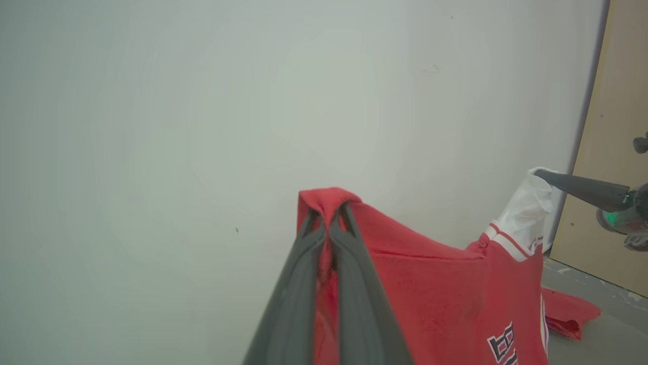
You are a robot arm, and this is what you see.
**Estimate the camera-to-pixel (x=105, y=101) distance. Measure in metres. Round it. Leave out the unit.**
0.29

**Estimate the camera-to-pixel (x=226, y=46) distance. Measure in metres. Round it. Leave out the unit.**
0.34

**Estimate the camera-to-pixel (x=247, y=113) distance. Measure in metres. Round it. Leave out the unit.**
0.38

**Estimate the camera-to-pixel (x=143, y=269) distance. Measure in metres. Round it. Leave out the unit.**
0.35

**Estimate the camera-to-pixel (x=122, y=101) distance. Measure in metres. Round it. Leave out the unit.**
0.30

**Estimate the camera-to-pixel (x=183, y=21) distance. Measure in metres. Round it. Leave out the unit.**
0.31

